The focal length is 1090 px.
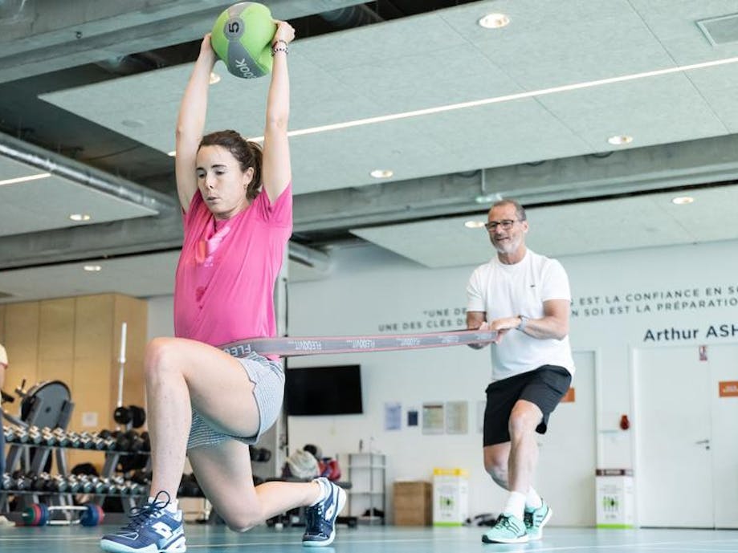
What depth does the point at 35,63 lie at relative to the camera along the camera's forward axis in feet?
23.1

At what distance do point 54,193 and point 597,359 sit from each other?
6.19 meters

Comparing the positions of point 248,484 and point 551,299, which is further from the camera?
point 551,299

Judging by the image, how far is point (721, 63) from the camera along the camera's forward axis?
7.26m

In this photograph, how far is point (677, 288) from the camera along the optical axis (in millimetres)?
12155

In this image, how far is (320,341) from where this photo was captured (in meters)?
3.02

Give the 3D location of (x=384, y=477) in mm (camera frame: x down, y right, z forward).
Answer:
(2439, 184, 13259)

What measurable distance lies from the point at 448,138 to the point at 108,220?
4.31 metres

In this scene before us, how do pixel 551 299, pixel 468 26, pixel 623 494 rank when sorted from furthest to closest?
pixel 623 494, pixel 468 26, pixel 551 299

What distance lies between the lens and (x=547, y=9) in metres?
6.38

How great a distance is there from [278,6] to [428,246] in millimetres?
6318

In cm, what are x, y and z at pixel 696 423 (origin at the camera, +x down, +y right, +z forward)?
(158, 351, 1189)

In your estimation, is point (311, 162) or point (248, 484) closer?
point (248, 484)

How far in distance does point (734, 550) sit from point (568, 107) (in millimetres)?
4561

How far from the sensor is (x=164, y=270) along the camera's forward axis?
44.2 ft

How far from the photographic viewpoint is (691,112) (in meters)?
8.24

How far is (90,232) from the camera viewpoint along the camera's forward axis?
480 inches

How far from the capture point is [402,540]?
5.51 meters

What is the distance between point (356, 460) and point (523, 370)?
29.2 ft

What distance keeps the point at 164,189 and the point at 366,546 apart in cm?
795

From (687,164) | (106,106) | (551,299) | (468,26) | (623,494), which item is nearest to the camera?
(551,299)

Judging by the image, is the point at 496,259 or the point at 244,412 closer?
the point at 244,412

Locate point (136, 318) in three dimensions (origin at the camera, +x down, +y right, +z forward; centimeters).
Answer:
(59, -327, 1528)
